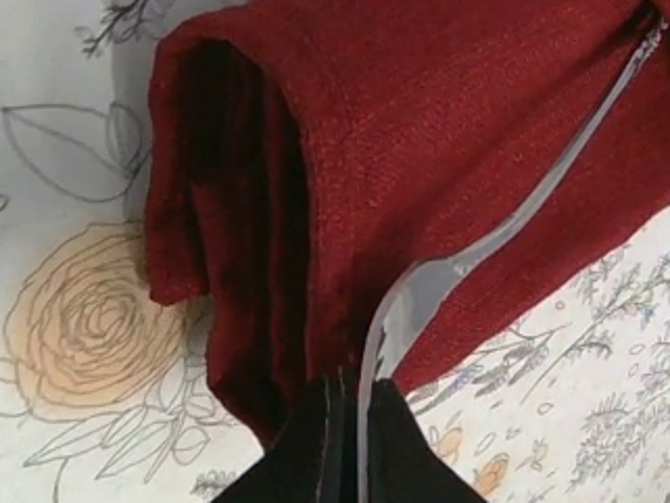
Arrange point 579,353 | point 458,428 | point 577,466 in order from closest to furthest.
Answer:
point 458,428
point 579,353
point 577,466

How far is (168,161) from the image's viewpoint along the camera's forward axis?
0.150 metres

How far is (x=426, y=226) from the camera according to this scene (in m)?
0.166

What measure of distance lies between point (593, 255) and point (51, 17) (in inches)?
5.57

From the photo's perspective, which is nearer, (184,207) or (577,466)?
(184,207)

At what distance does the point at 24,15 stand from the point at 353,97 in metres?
0.049

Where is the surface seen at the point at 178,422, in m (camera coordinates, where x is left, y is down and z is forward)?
(0.032, 0.035, 0.185)

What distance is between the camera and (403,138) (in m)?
0.150

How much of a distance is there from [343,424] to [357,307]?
42 mm

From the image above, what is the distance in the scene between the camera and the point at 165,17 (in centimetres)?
14.4

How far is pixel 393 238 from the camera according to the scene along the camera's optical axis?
0.520 feet

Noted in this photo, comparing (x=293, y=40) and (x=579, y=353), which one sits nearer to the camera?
(x=293, y=40)

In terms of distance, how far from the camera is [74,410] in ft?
0.545

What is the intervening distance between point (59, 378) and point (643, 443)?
29.8 cm

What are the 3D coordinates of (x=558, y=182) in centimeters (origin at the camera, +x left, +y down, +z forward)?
(-4.9, -1.5, 19.4)

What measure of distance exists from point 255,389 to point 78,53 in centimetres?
6.8

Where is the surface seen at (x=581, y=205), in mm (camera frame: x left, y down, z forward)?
(-58, -11, 210)

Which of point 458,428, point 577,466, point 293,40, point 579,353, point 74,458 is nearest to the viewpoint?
point 293,40

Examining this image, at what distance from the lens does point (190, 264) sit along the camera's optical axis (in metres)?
0.162

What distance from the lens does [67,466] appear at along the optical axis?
171 mm

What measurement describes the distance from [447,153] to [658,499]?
0.346m

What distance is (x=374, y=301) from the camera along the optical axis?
15.9 centimetres

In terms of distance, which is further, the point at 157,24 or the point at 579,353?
the point at 579,353
